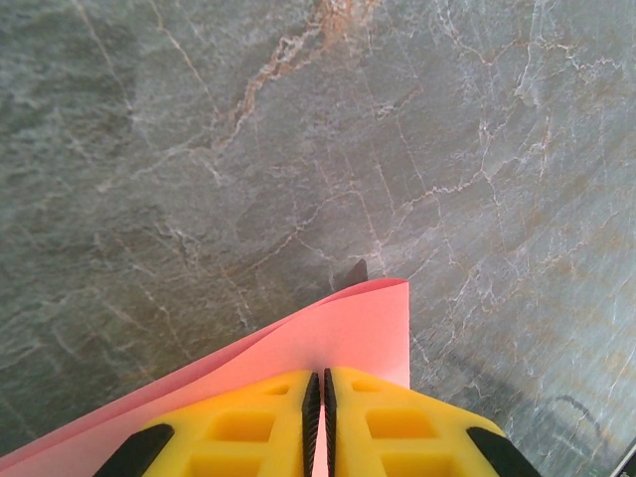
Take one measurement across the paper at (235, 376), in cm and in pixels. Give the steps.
Physical size ≈ 7.8 cm
Edge pixels: (67, 425), (407, 328)
Size in the image = √((407 − 67)² + (425 − 328)²) = 354 px
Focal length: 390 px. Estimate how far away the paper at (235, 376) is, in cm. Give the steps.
Depth = focal length × physical size / size in the image = 390 × 7.8 / 354 = 8.6 cm
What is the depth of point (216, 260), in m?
0.07
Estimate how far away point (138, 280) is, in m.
0.06
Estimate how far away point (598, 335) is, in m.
0.21
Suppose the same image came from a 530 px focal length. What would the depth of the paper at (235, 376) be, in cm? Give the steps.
Depth = focal length × physical size / size in the image = 530 × 7.8 / 354 = 11.7 cm
